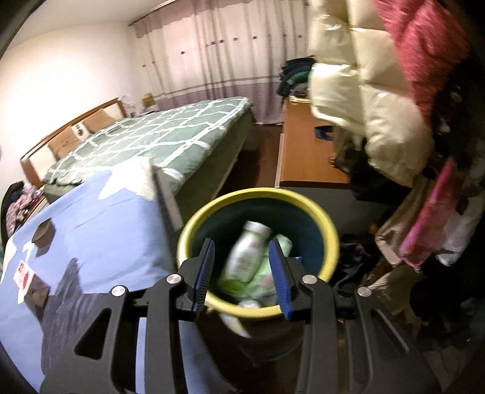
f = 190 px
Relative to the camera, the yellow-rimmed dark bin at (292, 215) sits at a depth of 34.5 cm.
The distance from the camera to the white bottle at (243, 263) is 33.9 cm.
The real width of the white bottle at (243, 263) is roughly 6.3 cm.
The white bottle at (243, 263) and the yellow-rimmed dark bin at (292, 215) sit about 13.0 cm from each other.
